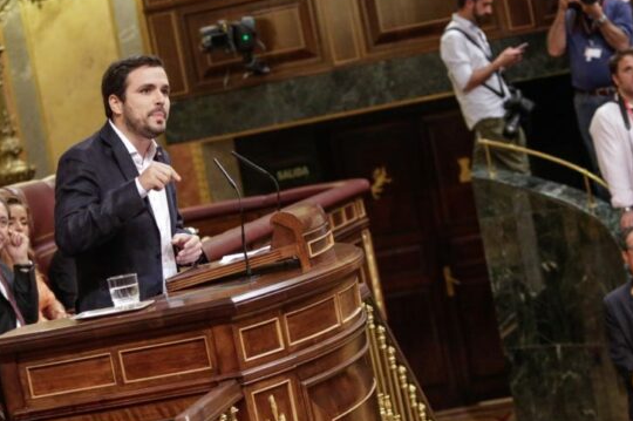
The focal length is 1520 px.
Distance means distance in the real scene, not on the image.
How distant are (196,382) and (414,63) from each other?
5.73 metres

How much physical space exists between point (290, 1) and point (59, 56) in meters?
1.84

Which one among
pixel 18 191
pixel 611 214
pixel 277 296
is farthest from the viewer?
pixel 611 214

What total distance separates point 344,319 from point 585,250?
12.3 ft

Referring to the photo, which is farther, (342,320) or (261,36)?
(261,36)

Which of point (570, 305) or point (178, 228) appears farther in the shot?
point (570, 305)

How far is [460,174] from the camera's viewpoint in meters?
10.0

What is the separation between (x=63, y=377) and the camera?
3.38m

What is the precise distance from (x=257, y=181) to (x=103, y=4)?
1.51 meters

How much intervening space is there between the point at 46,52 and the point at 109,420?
22.6ft

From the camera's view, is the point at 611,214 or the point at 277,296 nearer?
the point at 277,296

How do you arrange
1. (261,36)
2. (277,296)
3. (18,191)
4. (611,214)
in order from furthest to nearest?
(261,36) → (611,214) → (18,191) → (277,296)

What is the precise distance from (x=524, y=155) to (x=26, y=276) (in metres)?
3.49

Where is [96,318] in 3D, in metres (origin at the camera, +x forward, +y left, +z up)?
(3.39, 0.49, -0.24)

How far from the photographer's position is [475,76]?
7688mm

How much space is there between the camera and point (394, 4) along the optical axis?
886 cm

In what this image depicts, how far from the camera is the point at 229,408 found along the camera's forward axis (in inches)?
130

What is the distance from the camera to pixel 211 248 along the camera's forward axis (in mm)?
4983

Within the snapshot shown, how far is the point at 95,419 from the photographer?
3.37 metres

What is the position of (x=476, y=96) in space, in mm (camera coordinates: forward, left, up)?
(7791, -819, 582)

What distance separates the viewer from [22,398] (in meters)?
3.41

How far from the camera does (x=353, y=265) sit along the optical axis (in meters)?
3.80

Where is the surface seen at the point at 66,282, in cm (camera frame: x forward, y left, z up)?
(560, 92, -26)
